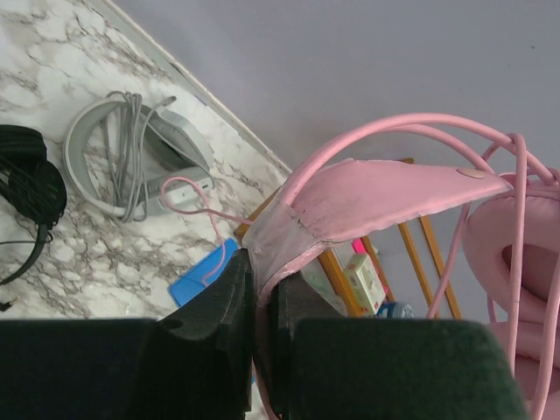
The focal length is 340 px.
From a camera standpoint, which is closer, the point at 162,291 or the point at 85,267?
the point at 85,267

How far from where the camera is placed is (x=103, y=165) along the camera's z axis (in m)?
0.501

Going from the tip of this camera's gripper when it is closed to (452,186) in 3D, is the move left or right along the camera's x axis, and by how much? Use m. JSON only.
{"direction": "right", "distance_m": 0.073}

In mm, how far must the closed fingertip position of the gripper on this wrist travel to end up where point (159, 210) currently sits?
372

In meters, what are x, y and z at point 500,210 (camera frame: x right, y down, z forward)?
(0.111, -0.002, 0.174)

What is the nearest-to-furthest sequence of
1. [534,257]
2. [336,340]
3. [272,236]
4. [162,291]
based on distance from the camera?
[336,340]
[272,236]
[534,257]
[162,291]

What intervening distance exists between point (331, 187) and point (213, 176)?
1.781 feet

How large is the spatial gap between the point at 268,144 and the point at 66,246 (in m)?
0.449

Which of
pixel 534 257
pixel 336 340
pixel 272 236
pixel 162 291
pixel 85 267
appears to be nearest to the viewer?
pixel 336 340

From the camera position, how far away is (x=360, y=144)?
0.666 metres

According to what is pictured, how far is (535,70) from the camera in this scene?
448mm

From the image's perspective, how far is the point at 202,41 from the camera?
1.858 feet

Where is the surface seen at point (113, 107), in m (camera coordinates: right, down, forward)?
(-0.237, -0.150, 0.476)

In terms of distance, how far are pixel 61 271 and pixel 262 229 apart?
432 mm

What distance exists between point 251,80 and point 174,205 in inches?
10.99

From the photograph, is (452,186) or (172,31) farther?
(172,31)

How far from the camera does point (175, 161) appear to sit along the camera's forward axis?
0.562 m

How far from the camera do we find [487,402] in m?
0.029

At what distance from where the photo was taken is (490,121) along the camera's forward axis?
537 millimetres

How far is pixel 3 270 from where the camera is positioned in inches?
15.86

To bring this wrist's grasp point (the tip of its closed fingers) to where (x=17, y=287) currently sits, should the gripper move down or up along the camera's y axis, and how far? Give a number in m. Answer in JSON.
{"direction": "down", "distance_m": 0.070}

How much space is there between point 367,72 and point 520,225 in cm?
43.7

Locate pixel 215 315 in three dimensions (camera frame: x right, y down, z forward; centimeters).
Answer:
(-1.5, 2.3, 7.7)

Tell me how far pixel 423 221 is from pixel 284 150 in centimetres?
33.0

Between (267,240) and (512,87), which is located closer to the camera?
(267,240)

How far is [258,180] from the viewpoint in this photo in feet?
2.419

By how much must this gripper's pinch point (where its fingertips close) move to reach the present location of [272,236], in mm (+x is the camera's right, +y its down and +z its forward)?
(3, -11, -24)
